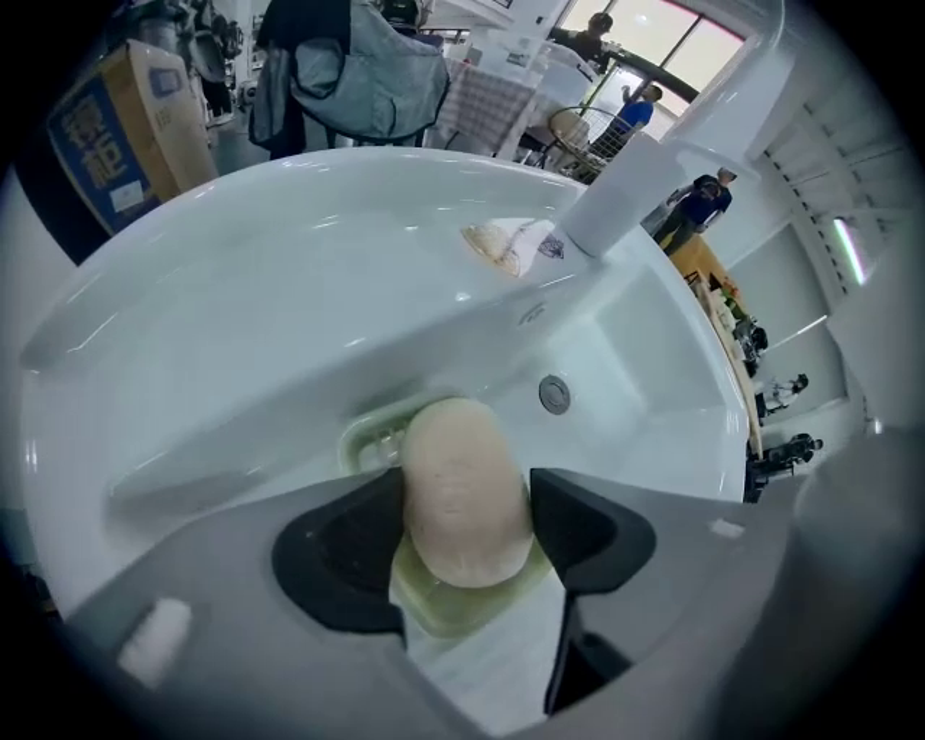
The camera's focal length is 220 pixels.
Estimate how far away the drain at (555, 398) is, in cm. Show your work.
Real size ≈ 5.8 cm
Edges: (555, 376), (555, 414)
Size in the image = 414 - 376 = 38 px
Distance = focal length · real size / size in the image = 220 · 5.8 / 38 = 33.6 cm
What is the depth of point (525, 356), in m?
0.32
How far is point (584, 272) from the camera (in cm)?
17.3
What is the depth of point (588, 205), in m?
0.16
